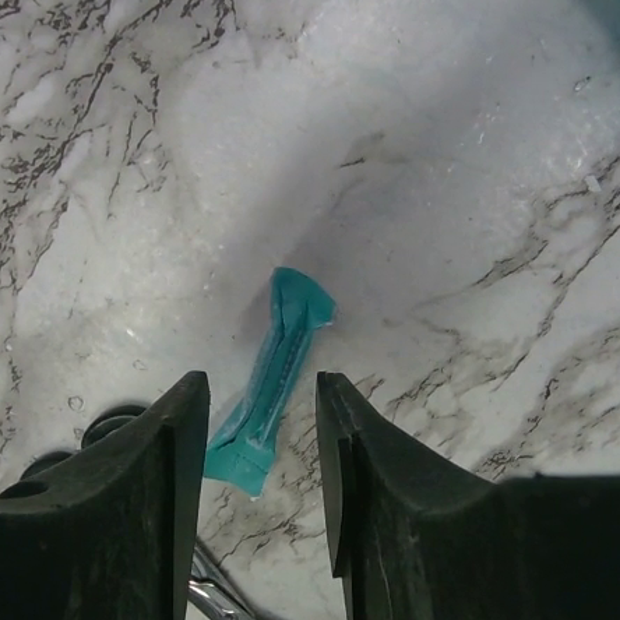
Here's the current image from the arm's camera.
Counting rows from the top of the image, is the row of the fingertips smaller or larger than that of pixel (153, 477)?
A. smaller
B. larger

A.

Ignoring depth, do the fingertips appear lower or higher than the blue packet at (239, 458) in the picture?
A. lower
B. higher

B.

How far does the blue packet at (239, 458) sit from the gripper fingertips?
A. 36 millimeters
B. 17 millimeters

A.

